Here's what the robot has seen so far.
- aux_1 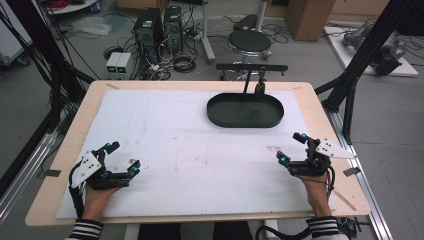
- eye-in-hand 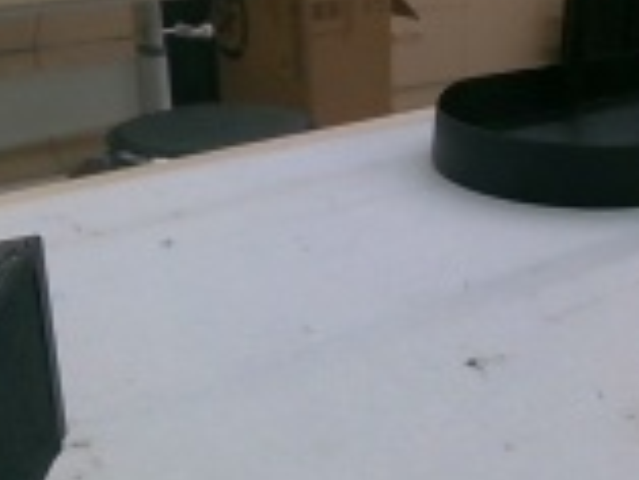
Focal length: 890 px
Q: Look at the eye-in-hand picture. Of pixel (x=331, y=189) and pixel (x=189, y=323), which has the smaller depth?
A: Pixel (x=189, y=323).
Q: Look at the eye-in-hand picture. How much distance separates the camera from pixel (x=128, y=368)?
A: Around 27.8 centimeters.
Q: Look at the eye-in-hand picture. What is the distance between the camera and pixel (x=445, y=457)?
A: Around 22.7 centimeters.
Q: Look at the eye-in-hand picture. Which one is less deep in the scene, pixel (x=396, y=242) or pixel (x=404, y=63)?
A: Pixel (x=396, y=242).
